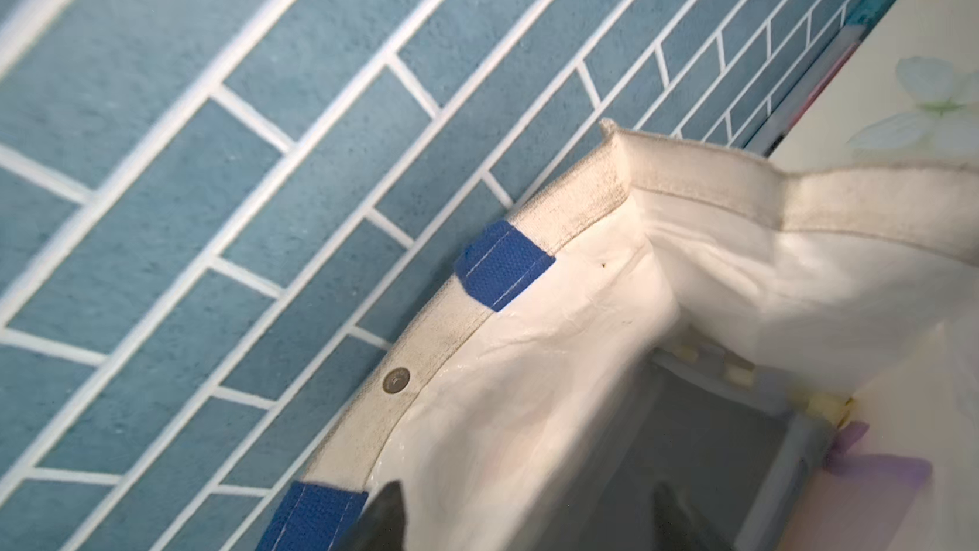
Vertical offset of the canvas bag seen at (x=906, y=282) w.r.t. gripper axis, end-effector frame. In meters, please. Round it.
0.02 metres up
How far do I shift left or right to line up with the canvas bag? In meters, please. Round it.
0.13 metres right
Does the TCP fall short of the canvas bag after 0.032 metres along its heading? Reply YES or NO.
YES
